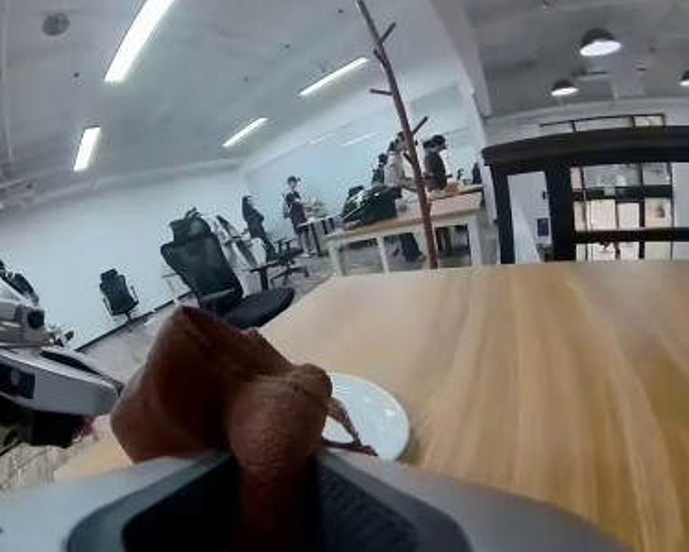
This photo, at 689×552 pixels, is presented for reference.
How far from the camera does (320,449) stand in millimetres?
90

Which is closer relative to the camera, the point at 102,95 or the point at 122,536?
the point at 122,536

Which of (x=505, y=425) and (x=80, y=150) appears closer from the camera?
(x=505, y=425)

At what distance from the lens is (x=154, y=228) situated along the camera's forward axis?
4613mm

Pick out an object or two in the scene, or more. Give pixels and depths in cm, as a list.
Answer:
- cloth (226, 394): 8.9 cm
- plate (372, 416): 26.0 cm

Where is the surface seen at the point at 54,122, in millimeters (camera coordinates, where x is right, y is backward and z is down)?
(-3898, -2416, -2455)

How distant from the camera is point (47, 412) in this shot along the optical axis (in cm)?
12.3

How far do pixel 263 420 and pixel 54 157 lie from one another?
5944 mm

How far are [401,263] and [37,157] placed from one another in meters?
6.00

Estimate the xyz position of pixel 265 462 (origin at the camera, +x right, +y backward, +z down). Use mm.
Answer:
(-24, -77, 61)

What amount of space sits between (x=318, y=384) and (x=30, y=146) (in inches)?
219.45

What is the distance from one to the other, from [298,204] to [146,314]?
3638 millimetres

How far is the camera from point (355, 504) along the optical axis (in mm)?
63

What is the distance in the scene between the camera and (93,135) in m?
2.51

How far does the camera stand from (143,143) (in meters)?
4.31

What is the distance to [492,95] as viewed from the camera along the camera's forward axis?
4775 mm

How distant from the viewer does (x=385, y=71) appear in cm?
98.5

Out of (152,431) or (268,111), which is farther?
(268,111)
